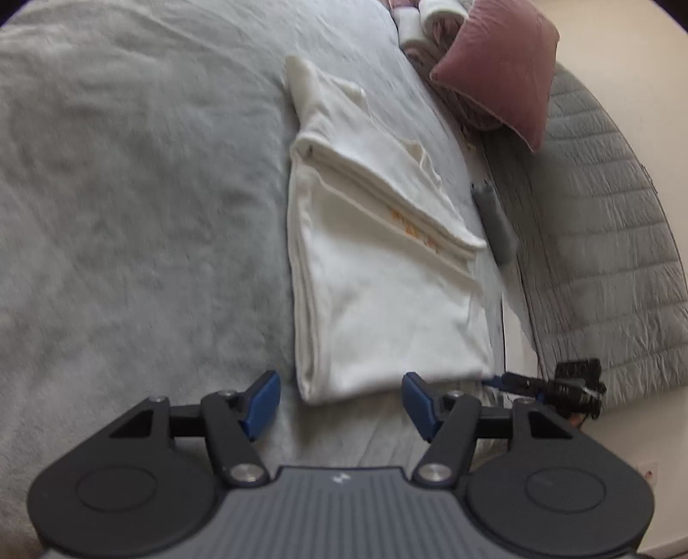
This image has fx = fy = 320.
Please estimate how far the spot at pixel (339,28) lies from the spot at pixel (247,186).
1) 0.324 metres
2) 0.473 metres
2)
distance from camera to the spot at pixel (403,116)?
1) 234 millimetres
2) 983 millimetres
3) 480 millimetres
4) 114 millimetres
3)
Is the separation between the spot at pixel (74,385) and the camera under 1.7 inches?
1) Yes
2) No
2)
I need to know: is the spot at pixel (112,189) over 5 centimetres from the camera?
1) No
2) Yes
2)
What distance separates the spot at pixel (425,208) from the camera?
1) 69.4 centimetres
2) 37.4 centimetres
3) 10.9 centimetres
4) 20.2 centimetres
2)
